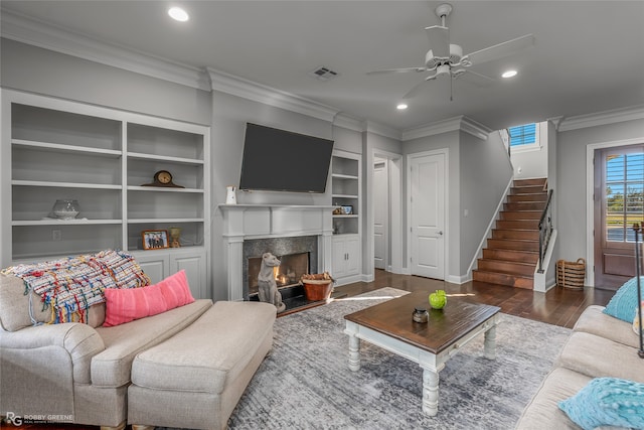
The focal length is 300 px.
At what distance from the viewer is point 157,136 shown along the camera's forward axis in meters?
3.38

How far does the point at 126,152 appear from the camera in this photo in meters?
2.95

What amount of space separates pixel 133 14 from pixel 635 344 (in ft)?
13.4

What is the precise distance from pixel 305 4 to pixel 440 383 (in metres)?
2.91

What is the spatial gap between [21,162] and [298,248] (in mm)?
2983

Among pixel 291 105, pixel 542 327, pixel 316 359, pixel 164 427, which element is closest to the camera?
pixel 164 427

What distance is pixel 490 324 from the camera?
2314mm

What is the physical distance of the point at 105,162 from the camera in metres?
3.06

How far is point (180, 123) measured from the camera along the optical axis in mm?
3297

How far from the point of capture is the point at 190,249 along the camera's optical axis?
333cm

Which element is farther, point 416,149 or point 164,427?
point 416,149

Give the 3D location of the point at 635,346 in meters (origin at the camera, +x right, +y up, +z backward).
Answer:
(1.78, -0.75, -1.71)

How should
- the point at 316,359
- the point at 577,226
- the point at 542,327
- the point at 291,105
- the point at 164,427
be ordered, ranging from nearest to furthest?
the point at 164,427 < the point at 316,359 < the point at 542,327 < the point at 291,105 < the point at 577,226

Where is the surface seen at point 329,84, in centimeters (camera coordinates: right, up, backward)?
(9, 158, -362)

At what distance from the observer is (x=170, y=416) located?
5.14ft

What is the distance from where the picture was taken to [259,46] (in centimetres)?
282

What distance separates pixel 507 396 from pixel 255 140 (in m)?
3.33

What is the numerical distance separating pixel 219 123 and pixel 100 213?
1557 mm

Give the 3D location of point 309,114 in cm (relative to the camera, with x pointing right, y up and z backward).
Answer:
(-18, 144, -429)

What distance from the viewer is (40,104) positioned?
2559mm

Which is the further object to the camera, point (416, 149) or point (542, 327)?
point (416, 149)

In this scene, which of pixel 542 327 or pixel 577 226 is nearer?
pixel 542 327

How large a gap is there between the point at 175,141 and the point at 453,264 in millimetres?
4561
